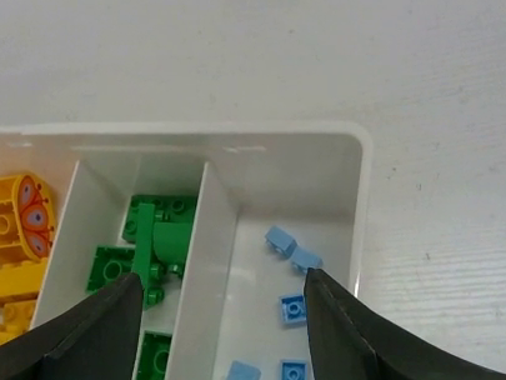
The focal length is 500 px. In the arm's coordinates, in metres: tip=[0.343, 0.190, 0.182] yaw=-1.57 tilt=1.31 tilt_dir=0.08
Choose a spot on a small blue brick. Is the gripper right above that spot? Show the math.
Small blue brick: pixel (244, 376)
Where the gripper would land: (314, 356)
Offset right in the image ~ -0.039 m
Offset up in the image ~ -0.010 m
Image right, in the arm's axes = (cos(yaw), sin(yaw)) = (cos(-1.57), sin(-1.57)) = (0.001, -1.000)
Image up, in the arm's axes = (-sin(yaw), cos(yaw)) = (1.000, 0.001)
Move = offset right * image right + offset up * image up = -0.039 * (0.001, -1.000) + (-0.010) * (1.000, 0.001) = (-0.010, 0.039) m
New position = tip + move = (0.343, 0.190) + (-0.010, 0.039) = (0.333, 0.229) m
Distance to move = sqrt((-0.010)**2 + 0.039**2) = 0.040 m
Lined up (within 0.02 m)? 0.040 >= 0.02, so no
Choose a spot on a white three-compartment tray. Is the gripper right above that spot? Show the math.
White three-compartment tray: pixel (291, 176)
Where the gripper would land: (314, 356)
Offset right in the image ~ 0.003 m
Offset up in the image ~ 0.090 m
Image right, in the arm's axes = (cos(yaw), sin(yaw)) = (cos(-1.57), sin(-1.57)) = (0.001, -1.000)
Image up, in the arm's axes = (-sin(yaw), cos(yaw)) = (1.000, 0.001)
Move = offset right * image right + offset up * image up = 0.003 * (0.001, -1.000) + 0.090 * (1.000, 0.001) = (0.090, -0.003) m
New position = tip + move = (0.343, 0.190) + (0.090, -0.003) = (0.433, 0.187) m
Distance to move = sqrt(0.090**2 + (-0.003)**2) = 0.090 m
Lined up (within 0.02 m)? 0.090 >= 0.02, so no
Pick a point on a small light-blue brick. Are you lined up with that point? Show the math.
Small light-blue brick: pixel (291, 320)
Where the gripper would land: (314, 356)
Offset right in the image ~ -0.010 m
Offset up in the image ~ 0.020 m
Image right, in the arm's axes = (cos(yaw), sin(yaw)) = (cos(-1.57), sin(-1.57)) = (0.001, -1.000)
Image up, in the arm's axes = (-sin(yaw), cos(yaw)) = (1.000, 0.001)
Move = offset right * image right + offset up * image up = -0.010 * (0.001, -1.000) + 0.020 * (1.000, 0.001) = (0.020, 0.010) m
New position = tip + move = (0.343, 0.190) + (0.020, 0.010) = (0.363, 0.200) m
Distance to move = sqrt(0.020**2 + 0.010**2) = 0.022 m
Lined up (within 0.02 m)? 0.022 >= 0.02, so no
